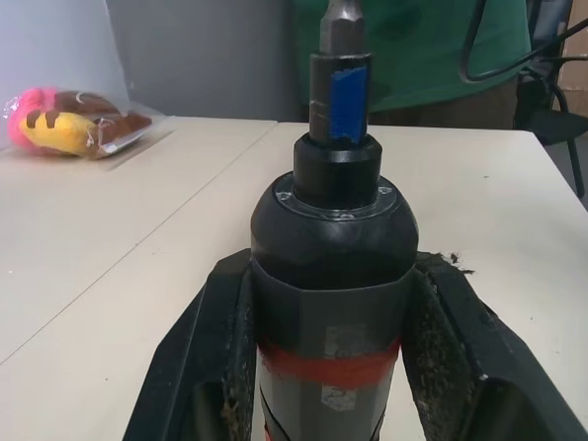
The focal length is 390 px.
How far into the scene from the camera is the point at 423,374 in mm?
75

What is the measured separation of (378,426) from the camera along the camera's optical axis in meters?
0.094

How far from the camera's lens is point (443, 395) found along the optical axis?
6.7 centimetres

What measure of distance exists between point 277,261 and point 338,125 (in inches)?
1.04

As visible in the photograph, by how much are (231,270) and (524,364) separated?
2.11 inches

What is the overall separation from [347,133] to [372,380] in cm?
5.0

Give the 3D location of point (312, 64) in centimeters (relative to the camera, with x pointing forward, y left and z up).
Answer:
(6.7, -0.3, 2.7)

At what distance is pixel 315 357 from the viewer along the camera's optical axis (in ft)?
0.250

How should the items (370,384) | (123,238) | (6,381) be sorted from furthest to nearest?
(123,238) → (6,381) → (370,384)

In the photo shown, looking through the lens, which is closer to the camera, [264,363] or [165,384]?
[165,384]

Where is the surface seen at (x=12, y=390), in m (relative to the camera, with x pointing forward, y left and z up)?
(0.213, 0.157, -0.094)

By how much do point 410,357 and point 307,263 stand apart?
1.30 inches

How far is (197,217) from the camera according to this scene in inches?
14.93

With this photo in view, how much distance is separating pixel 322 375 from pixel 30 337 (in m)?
0.248

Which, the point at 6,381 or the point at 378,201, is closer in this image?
the point at 378,201

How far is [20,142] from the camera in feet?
1.874

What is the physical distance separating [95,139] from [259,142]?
0.220 metres

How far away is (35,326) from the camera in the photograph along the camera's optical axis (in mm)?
256

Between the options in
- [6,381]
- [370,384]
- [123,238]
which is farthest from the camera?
[123,238]

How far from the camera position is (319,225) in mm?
69

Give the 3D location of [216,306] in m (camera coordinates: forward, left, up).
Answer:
(0.069, 0.014, -0.015)

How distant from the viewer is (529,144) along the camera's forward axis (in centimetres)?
50.6

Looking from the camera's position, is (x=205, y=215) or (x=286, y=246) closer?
(x=286, y=246)
